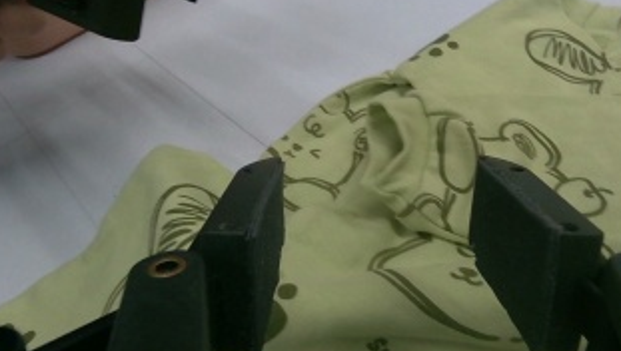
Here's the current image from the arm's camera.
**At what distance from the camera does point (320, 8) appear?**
It's roughly 12.4 in from the lens.

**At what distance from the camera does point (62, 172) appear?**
It's roughly 10.3 in from the lens.

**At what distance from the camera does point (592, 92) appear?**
It's roughly 8.0 in from the lens.

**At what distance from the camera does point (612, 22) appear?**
It's roughly 9.2 in from the lens.

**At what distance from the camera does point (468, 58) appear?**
It's roughly 8.9 in from the lens.

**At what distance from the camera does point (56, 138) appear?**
It's roughly 11.1 in from the lens.

